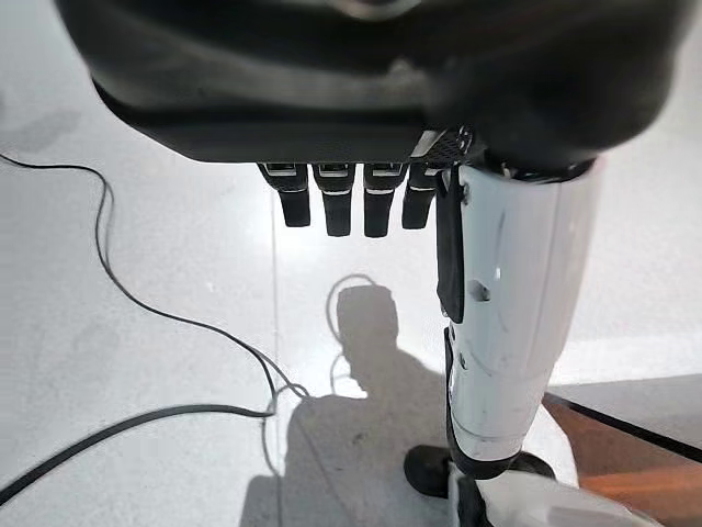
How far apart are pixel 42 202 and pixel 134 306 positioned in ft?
0.894

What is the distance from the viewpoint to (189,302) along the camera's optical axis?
55.4cm

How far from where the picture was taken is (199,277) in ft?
1.855

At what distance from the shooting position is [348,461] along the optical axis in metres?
0.477

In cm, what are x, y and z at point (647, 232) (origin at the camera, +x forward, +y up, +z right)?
(56.5, 4.1, 45.5)

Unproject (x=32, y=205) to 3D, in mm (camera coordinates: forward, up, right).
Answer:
(618, 91, -570)

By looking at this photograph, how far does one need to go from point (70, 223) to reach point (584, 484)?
866mm

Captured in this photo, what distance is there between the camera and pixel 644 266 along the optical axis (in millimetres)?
549

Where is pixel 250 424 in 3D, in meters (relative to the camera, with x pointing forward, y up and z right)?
(0.498, -0.231, -0.153)

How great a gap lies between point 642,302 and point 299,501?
0.563 m

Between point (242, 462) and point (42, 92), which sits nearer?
point (242, 462)

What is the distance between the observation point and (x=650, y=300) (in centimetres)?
53.3

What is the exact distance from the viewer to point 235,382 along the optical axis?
515 mm

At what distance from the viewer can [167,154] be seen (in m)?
0.634

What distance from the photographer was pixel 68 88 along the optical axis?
2.264 feet

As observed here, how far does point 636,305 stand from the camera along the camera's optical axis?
53.1 cm

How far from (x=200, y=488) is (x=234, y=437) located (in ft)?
0.241

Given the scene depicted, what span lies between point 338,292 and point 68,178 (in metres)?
0.525

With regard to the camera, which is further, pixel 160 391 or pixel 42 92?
pixel 42 92

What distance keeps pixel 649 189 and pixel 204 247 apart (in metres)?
0.736

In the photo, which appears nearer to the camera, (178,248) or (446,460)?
(446,460)
